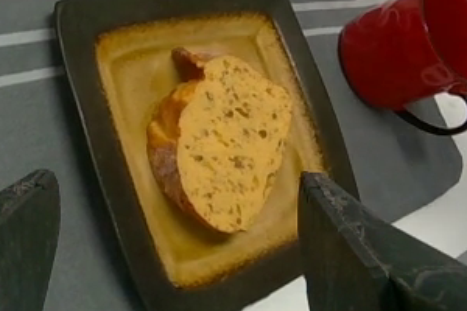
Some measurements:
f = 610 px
Operator: On a crowded shelf, which would be easier to squeeze into a gap, the square brown plate @ (198, 274) or the bread @ (218, 132)?
A: the square brown plate
B: the bread
Robot: B
Operator: If the camera can't move and both are equally far away, which of the bread @ (218, 132) or the square brown plate @ (198, 274) would need a more telephoto setting to fill the picture?
A: the bread
B: the square brown plate
Robot: A
